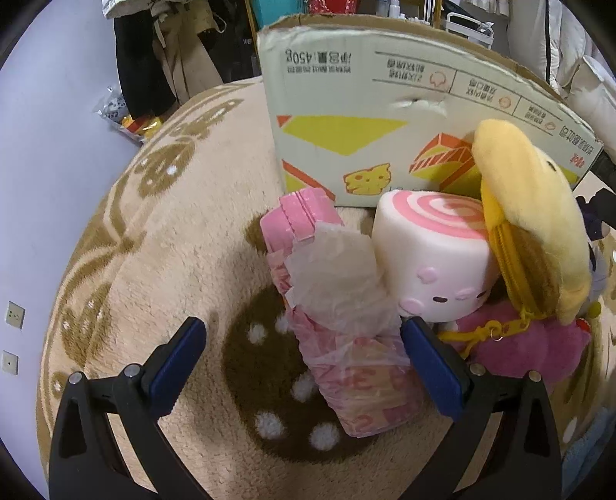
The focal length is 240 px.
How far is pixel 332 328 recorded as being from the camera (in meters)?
0.102

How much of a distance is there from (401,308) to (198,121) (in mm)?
326

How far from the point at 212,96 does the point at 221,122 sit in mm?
147

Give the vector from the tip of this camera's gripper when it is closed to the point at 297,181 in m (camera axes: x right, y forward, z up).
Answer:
(-0.004, 0.006, 0.076)

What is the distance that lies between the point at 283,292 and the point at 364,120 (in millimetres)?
95

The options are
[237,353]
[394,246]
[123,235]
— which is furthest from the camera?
[123,235]

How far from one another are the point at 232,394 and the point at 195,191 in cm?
15.8

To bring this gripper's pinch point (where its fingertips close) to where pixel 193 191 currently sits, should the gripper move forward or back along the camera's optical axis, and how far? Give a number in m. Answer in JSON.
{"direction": "forward", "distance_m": 0.053}

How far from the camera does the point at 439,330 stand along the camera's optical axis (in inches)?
4.44

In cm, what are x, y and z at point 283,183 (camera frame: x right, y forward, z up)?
(-1.3, 14.1, 4.1)

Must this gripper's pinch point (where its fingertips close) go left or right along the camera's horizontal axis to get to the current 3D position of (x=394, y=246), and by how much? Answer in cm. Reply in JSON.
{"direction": "right", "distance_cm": 4.0}

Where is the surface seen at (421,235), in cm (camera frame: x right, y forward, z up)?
(4.8, 8.9, 0.6)

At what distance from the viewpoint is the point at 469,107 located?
0.074 meters

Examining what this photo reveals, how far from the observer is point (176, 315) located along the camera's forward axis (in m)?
0.135

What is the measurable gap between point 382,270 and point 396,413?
73mm

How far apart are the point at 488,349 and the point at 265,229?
142 millimetres

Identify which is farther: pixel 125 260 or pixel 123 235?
pixel 123 235

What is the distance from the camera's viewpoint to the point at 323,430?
10.3 centimetres

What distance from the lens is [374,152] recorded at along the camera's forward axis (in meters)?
0.111

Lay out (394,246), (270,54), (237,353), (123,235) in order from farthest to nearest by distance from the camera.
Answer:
(123,235) > (237,353) > (394,246) > (270,54)

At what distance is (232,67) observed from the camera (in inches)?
29.68

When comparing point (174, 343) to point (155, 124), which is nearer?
point (174, 343)

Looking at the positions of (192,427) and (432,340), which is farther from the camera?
(192,427)

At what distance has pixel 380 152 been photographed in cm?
11.1

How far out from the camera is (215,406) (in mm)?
109

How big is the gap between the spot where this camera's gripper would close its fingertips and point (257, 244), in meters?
0.053

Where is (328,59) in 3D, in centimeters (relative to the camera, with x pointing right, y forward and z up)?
(0.9, 6.8, 7.3)
